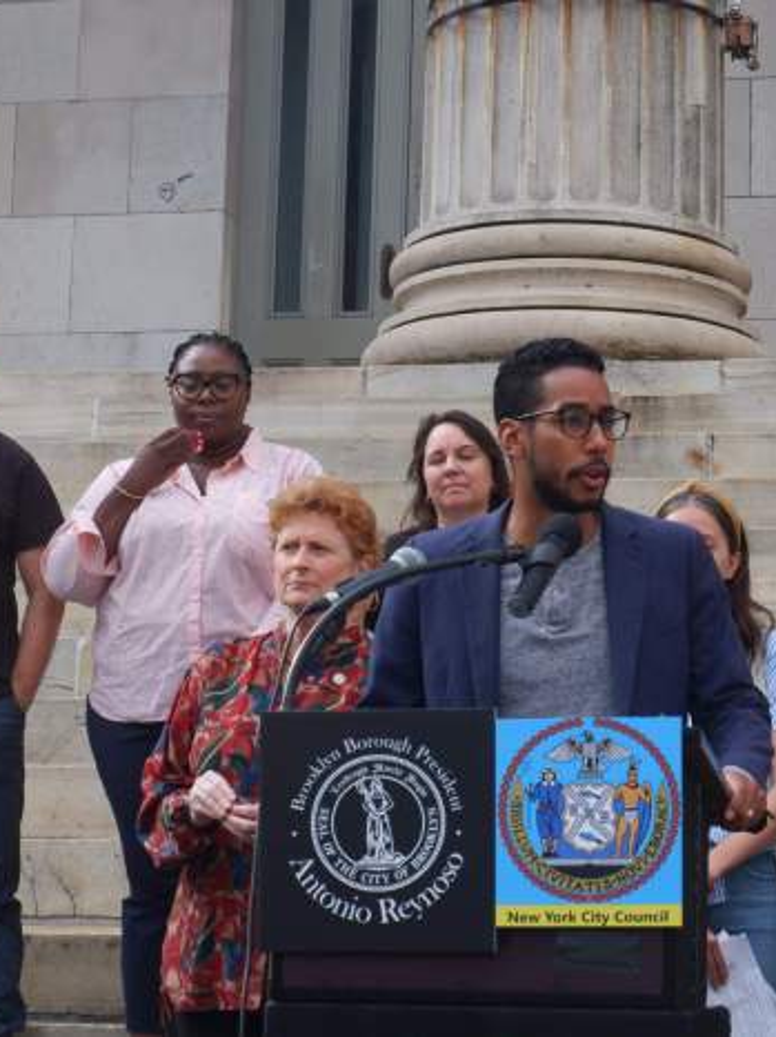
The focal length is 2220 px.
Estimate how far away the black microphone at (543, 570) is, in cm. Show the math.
Edges: (576, 517), (507, 609)
Real size across the line of sight ≈ 19.2 cm
Size in the image = √((576 - 507)² + (609 - 517)²) = 115 px
Depth = focal length · real size / size in the image = 2220 · 19.2 / 115 = 370.6 cm
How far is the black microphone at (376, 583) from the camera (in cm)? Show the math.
Edges: (323, 612), (419, 551)
Real size across the line of sight ≈ 19.2 cm
Size in the image = √((419 - 323)² + (612 - 551)²) = 114 px
Depth = focal length · real size / size in the image = 2220 · 19.2 / 114 = 373.9 cm
